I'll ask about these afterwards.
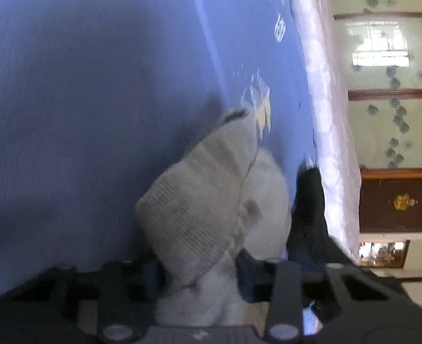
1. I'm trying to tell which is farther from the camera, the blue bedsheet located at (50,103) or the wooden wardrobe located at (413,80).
The wooden wardrobe.
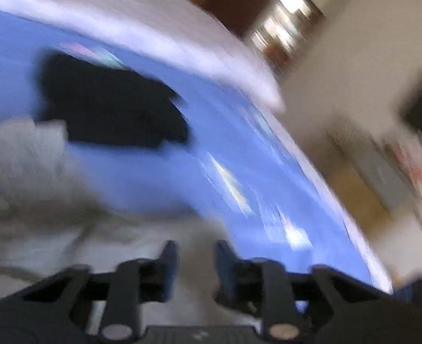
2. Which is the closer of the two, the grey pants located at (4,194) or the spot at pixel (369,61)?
The grey pants located at (4,194).
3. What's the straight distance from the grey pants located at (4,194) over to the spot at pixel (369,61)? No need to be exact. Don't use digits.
Two hundred twenty-two centimetres.
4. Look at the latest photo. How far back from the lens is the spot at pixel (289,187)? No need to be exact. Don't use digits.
Seventy-three centimetres.
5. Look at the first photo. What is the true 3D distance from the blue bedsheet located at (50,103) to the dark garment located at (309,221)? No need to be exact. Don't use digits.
Fifty-four centimetres.
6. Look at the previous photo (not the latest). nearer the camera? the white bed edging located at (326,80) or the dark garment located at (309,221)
The dark garment.
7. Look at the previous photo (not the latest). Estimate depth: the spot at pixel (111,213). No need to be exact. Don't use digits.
Twelve centimetres.
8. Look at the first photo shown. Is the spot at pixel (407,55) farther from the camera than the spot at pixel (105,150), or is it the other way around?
The spot at pixel (407,55).
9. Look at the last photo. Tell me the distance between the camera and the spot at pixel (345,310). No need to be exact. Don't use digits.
Six centimetres.
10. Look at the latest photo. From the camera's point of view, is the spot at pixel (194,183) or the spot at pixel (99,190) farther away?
The spot at pixel (194,183).
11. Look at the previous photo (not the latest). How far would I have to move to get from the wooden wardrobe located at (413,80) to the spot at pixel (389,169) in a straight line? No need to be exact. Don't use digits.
Eighty-two centimetres.
